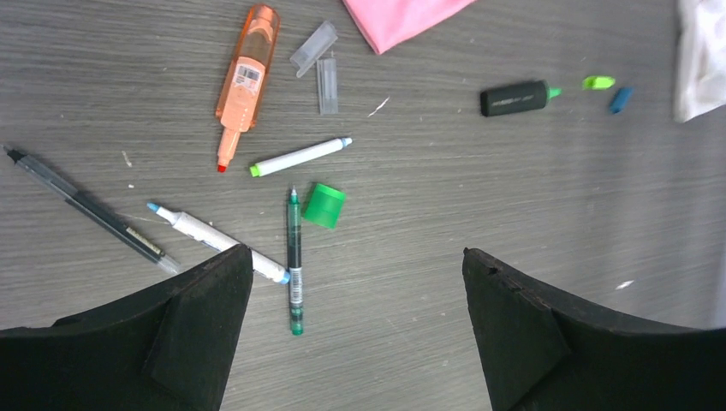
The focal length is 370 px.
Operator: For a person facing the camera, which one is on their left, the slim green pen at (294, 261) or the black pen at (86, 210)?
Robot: the slim green pen
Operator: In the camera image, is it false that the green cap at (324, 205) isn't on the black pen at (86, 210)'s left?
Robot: no
